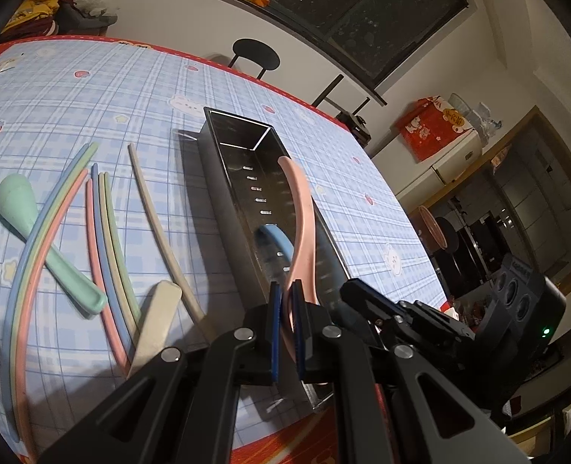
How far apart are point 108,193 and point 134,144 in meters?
0.064

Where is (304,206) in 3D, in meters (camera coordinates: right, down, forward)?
(0.011, -0.015, 0.135)

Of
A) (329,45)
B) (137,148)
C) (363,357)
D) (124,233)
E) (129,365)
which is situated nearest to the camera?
(363,357)

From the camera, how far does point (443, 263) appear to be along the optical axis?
9.429ft

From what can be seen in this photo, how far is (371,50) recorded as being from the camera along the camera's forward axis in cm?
122.3

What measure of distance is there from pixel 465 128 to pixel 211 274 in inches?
76.67

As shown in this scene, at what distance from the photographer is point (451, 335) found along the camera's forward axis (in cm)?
13.7

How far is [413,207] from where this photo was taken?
1869 mm

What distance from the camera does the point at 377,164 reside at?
1872 millimetres

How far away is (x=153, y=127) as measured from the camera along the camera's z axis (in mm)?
206

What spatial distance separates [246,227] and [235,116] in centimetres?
15.3

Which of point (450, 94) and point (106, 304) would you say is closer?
point (106, 304)

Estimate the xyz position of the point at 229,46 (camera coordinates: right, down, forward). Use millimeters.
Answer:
(-289, -968, 891)

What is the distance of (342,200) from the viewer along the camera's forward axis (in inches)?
14.52

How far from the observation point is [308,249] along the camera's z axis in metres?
0.131

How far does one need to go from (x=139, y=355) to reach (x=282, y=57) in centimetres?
142.7

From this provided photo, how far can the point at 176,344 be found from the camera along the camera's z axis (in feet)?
0.400

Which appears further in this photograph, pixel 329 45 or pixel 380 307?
pixel 329 45

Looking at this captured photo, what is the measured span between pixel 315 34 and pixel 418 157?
118.7cm

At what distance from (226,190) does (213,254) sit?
51 millimetres

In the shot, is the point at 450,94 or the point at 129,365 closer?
the point at 129,365

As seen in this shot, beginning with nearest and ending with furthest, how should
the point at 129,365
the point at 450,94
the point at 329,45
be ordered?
the point at 129,365, the point at 329,45, the point at 450,94

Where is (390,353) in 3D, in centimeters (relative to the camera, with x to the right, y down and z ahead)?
(3.5, 4.1, 6.4)
